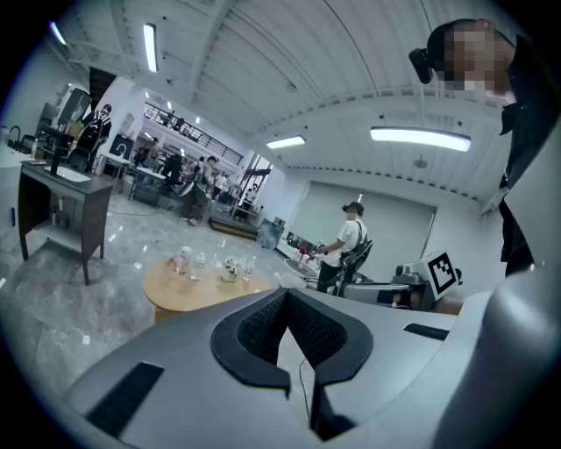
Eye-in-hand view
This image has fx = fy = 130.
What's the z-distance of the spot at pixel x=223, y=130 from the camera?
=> The camera is 119 in from the spot at pixel x=223, y=130.
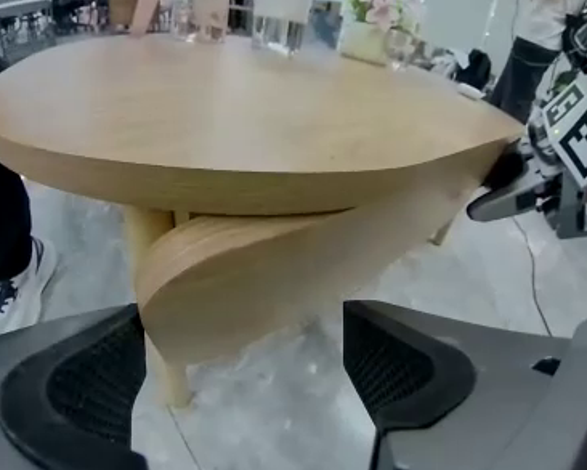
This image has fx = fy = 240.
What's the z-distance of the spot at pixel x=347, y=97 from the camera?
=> The camera is 5 in from the spot at pixel x=347, y=97.
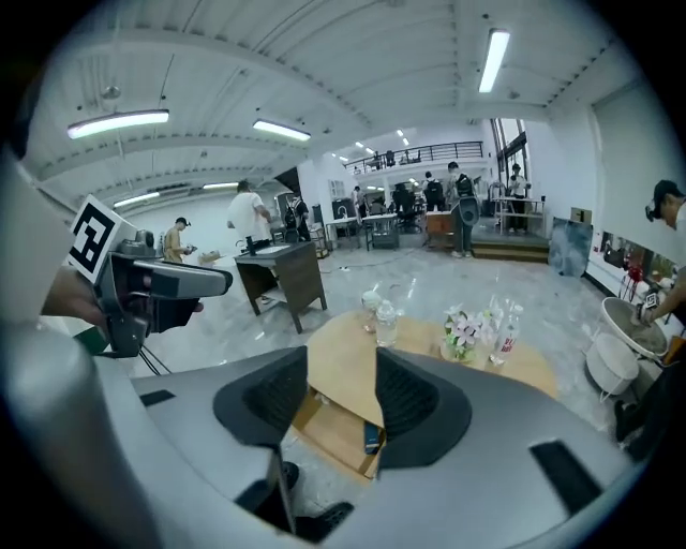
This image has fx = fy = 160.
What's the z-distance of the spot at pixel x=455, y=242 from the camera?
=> The camera is 100 in from the spot at pixel x=455, y=242.
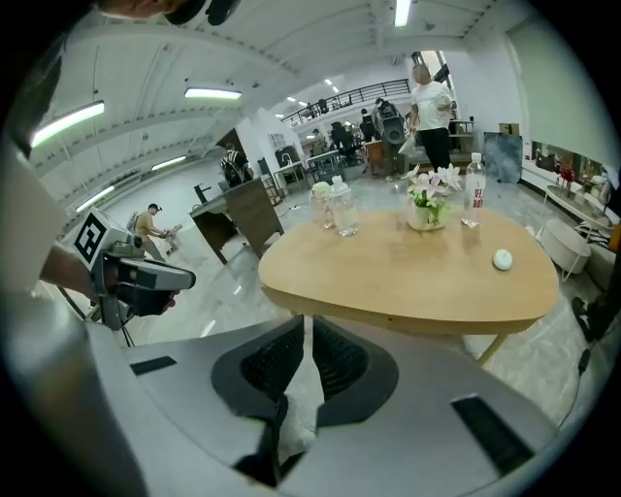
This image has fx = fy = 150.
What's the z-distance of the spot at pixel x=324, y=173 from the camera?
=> The camera is 135 in from the spot at pixel x=324, y=173.
